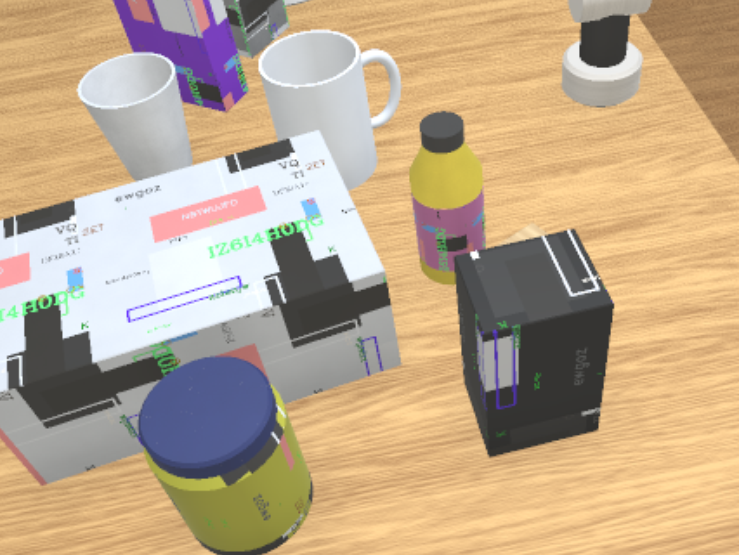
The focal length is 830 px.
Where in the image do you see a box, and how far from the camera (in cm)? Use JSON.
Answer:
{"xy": [170, 299], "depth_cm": 53.5}

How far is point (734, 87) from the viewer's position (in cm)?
208.6

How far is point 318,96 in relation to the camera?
66.9cm

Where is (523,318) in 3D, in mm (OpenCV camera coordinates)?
(84, 22, 448)

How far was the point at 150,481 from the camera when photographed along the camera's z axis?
22.05 inches

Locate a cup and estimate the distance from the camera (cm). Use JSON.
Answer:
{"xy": [141, 124], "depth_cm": 72.4}

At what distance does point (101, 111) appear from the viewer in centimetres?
71.5

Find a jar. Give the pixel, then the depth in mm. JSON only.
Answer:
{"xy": [226, 455], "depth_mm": 436}

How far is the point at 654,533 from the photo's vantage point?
483mm

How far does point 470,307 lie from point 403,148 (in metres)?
0.337

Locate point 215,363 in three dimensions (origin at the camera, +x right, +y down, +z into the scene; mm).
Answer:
(-87, 49, 480)

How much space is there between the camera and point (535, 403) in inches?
19.70

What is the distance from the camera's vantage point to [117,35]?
98.2cm

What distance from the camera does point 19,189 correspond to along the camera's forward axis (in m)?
0.803
